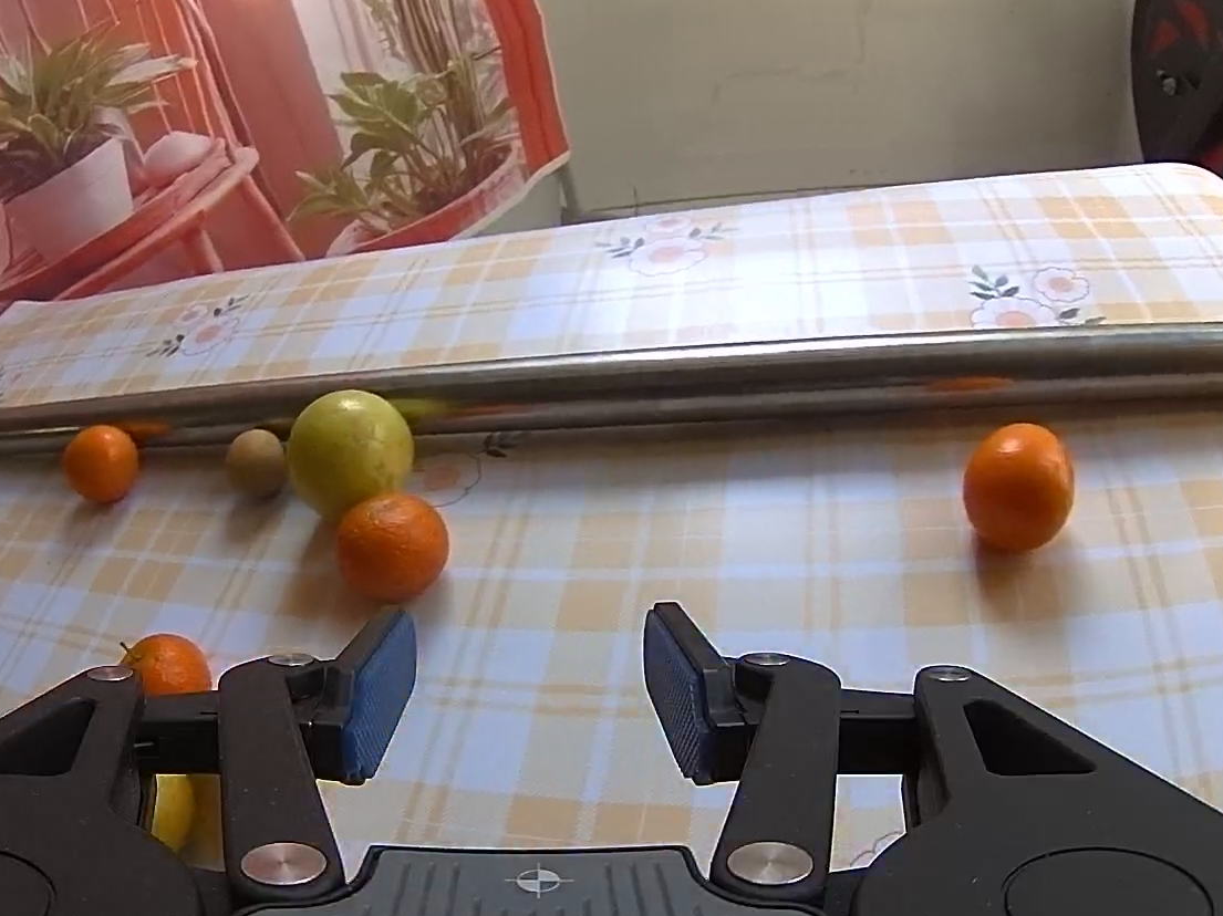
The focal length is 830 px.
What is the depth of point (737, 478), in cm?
27.4
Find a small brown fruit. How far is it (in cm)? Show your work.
Position in the image: (258, 460)
Opposite edges: (250, 430), (262, 499)
Size in pixels = sqrt((262 - 250)**2 + (499 - 430)**2) = 70 px
True size ~ 2.8 cm
Depth = focal length * true size / size in pixels = 830 * 2.8 / 70 = 33.2 cm
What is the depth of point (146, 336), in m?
0.490
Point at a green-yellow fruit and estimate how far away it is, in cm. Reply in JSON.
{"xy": [351, 453], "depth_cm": 28.2}
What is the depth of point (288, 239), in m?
0.944
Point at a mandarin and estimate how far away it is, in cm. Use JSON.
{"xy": [168, 661], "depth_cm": 24.4}
